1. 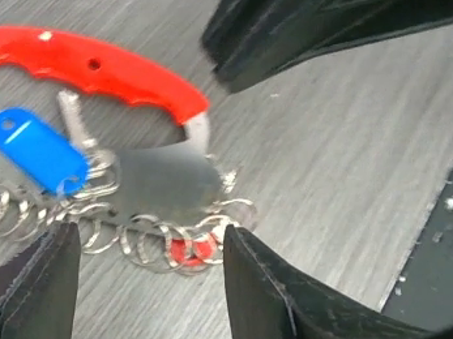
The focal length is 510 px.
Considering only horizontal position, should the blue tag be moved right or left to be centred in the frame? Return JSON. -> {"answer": "right"}
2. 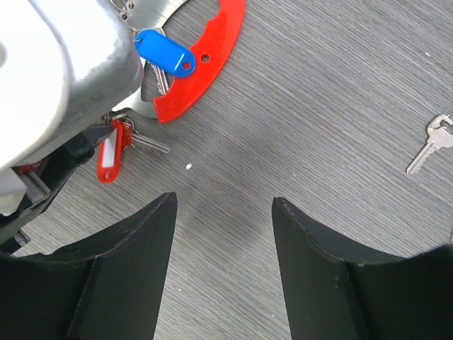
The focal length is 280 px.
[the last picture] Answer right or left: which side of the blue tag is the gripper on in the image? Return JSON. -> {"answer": "right"}
